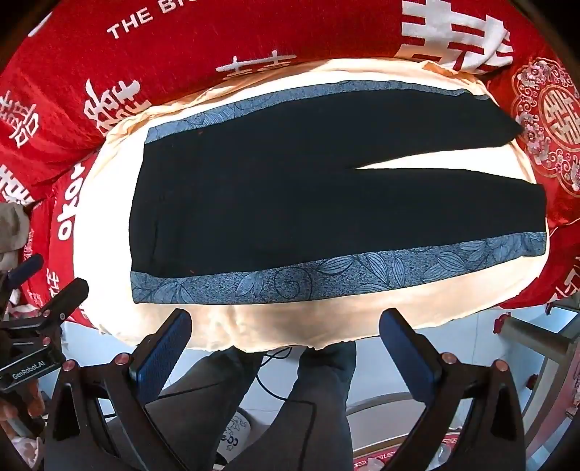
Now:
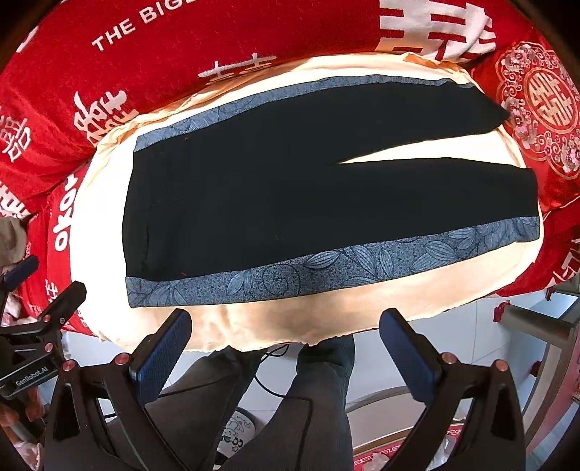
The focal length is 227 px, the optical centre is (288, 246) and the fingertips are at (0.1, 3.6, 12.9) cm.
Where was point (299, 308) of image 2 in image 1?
[309, 312]
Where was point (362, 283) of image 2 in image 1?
[374, 291]
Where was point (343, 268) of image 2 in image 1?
[356, 274]
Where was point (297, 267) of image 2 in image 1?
[310, 271]
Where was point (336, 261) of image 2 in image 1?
[350, 267]
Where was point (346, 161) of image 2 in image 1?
[362, 167]
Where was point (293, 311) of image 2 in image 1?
[303, 315]
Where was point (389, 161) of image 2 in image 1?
[406, 169]
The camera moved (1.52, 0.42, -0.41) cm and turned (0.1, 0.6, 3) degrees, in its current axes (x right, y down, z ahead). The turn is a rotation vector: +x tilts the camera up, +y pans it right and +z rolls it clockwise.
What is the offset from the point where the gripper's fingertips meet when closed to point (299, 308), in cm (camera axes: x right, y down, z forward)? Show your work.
In image 1: (309, 312)
Lens distortion: too large to triangulate
Estimated depth ≈ 31.3 cm
Right of the camera ≈ 1.6 cm
Down from the camera ≈ 8.8 cm
From the fingertips = (right, down, depth) - fingertips = (1.6, 8.8, 31.3) - (0.1, 3.6, 12.9) = (1.5, 5.2, 18.4) cm
Would the fingertips close on that exact spot? no
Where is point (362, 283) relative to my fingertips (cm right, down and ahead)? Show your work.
In image 1: (374, 291)
Lens distortion: too large to triangulate
Estimated depth ≈ 28.5 cm
Right of the camera ≈ 9.8 cm
Down from the camera ≈ 4.9 cm
From the fingertips = (right, down, depth) - fingertips = (9.8, 4.9, 28.5) - (0.1, 3.6, 12.9) = (9.7, 1.3, 15.6) cm
Would the fingertips close on that exact spot? no
